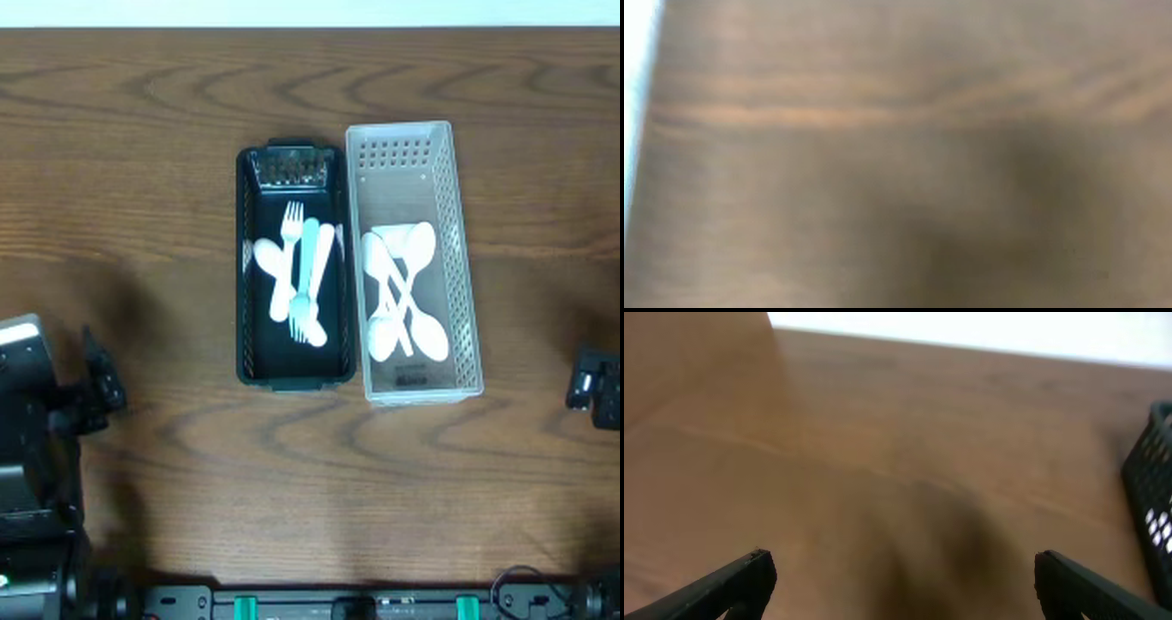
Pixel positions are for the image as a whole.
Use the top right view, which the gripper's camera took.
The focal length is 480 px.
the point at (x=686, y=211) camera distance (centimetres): 27.5
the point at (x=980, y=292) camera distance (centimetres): 24.9
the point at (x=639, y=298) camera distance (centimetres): 25.1
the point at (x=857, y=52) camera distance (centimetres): 33.3
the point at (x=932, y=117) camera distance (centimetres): 30.6
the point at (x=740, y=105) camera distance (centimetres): 31.1
